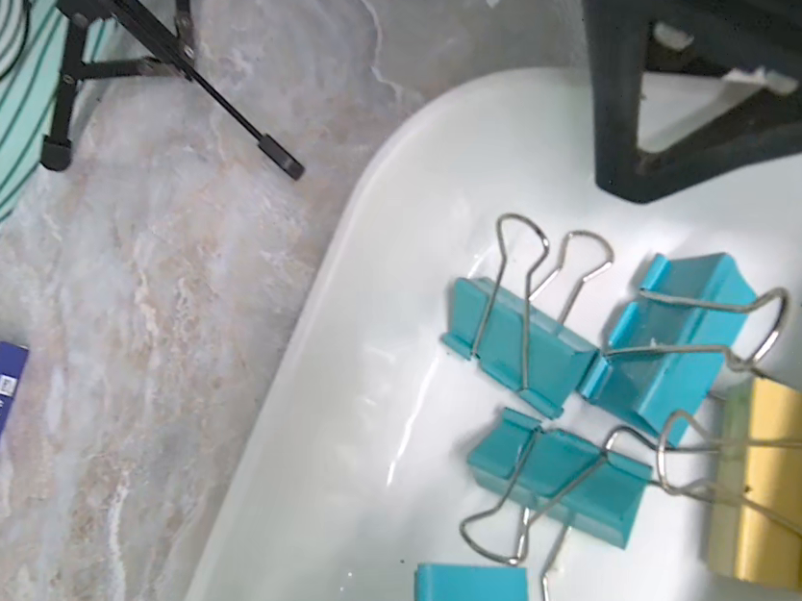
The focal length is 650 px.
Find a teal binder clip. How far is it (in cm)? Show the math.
Location: (658, 366)
Opposite edges: (636, 429), (736, 265)
Apparent span = √((736 - 636)² + (429 - 265)²) = 192 px
Actual span ≈ 5.3 cm
Distance from the camera = focal length · actual span / apparent span = 650 · 5.3 / 192 = 17.9 cm
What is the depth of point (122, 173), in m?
0.370
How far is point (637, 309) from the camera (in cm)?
21.0
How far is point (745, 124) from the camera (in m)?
0.137
